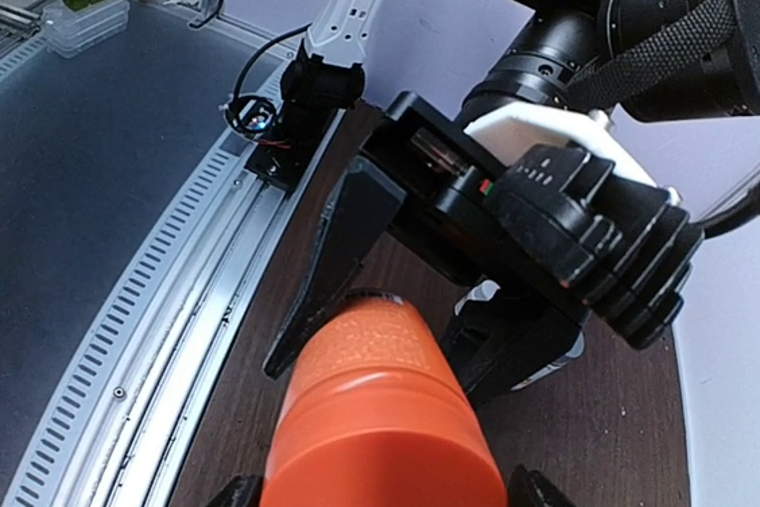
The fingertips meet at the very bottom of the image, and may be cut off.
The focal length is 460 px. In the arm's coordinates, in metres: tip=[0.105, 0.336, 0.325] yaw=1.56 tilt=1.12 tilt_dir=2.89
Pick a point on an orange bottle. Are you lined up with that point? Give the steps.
Orange bottle: pixel (384, 488)
Where the gripper would land, going straight down: (388, 497)
Offset right in the picture ~ -0.008 m
Offset up in the picture ~ 0.000 m
Picture right, in the arm's axes = (cos(yaw), sin(yaw)) = (cos(1.56), sin(1.56)) = (0.011, 1.000)
Picture up, in the arm's axes = (-sin(yaw), cos(yaw)) = (-1.000, 0.011)
Move = offset right * picture right + offset up * picture up = -0.008 * (0.011, 1.000) + 0.000 * (-1.000, 0.011) = (0.000, -0.008) m
Goal = tip + move = (0.105, 0.336) + (0.000, -0.008) = (0.105, 0.328) m
Length of the move = sqrt(0.000**2 + (-0.008)**2) = 0.008 m
Lined up (within 0.02 m)? 0.008 < 0.02, so yes
